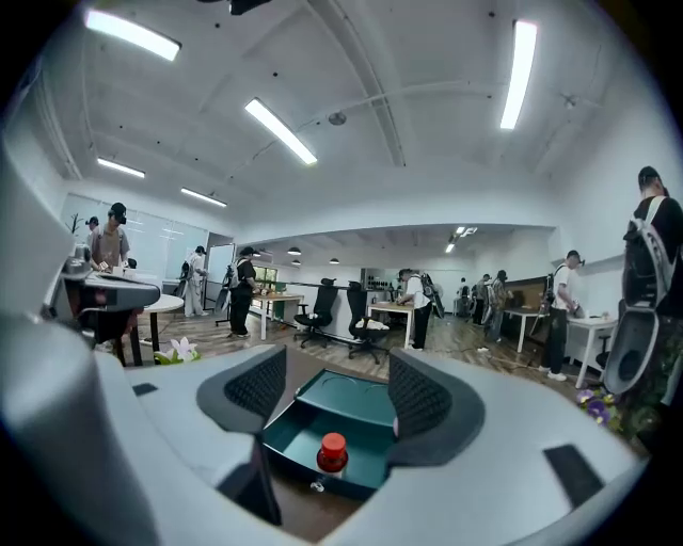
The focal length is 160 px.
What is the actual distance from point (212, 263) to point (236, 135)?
9.314 ft

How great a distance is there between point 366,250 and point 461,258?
319.8 cm

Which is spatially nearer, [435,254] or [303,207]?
[303,207]

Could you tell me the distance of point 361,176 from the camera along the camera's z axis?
3030 millimetres

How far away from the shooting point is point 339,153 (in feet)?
8.816

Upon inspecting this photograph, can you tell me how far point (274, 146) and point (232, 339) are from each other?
140.86 inches

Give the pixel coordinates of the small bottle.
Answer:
(332, 453)

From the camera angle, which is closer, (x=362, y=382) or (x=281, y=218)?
(x=362, y=382)

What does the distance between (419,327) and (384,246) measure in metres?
3.195

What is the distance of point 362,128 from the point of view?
207.2 cm

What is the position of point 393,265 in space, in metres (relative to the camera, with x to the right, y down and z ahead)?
(1.767, -0.167, 5.192)

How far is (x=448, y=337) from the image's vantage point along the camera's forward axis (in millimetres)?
3208

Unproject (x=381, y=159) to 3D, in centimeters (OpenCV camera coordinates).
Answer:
(81.2, -216.9, 274.2)

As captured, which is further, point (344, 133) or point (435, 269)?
point (435, 269)

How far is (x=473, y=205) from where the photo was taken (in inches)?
80.19

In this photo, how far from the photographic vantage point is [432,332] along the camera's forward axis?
3.678 meters

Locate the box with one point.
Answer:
[286,436]

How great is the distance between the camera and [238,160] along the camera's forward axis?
286.4 cm

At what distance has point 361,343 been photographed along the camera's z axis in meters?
2.554
